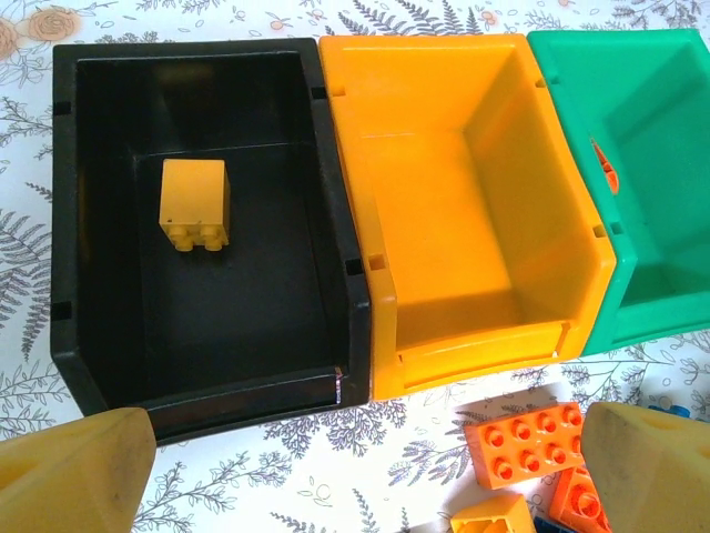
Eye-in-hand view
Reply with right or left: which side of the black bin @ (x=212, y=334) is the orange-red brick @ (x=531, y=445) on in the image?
right
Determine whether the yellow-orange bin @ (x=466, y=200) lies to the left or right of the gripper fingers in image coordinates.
right
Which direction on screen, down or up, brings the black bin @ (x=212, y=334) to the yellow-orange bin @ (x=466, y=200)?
up
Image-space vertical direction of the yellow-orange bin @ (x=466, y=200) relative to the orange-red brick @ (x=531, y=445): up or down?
up
